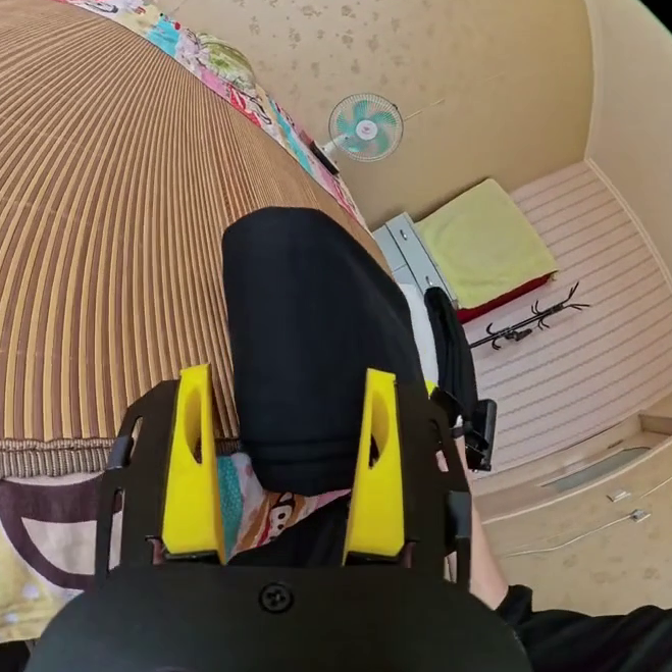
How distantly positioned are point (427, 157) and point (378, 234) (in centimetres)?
84.0

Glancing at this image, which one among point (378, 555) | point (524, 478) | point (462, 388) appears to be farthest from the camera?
point (524, 478)

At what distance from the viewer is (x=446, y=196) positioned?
2.63 meters

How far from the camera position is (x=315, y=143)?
1.56 meters

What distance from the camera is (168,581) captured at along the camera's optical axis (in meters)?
0.04

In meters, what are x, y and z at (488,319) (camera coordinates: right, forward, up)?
(1.444, 2.550, 0.182)

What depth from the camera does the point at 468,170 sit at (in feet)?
7.78

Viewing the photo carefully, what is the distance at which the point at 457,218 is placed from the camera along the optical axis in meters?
2.56

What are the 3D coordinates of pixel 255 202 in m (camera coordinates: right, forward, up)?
(-0.124, 0.435, 0.221)

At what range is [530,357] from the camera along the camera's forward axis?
2.41m

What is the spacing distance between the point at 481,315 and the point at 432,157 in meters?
1.46

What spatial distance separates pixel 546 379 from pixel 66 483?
3.08m

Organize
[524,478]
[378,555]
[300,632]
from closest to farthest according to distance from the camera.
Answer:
[300,632]
[378,555]
[524,478]

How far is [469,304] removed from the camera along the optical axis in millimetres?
2386

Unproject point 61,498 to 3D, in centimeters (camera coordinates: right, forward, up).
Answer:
(-11.3, 7.0, -6.5)

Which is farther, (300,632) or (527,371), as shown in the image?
(527,371)

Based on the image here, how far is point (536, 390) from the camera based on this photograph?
234.0cm

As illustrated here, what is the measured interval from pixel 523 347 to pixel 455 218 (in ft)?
4.41

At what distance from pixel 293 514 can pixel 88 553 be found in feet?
0.58

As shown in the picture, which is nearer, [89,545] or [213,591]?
[213,591]

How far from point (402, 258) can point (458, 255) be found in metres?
0.52

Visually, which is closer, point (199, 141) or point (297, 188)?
point (199, 141)

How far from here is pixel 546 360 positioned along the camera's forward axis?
234.2 centimetres
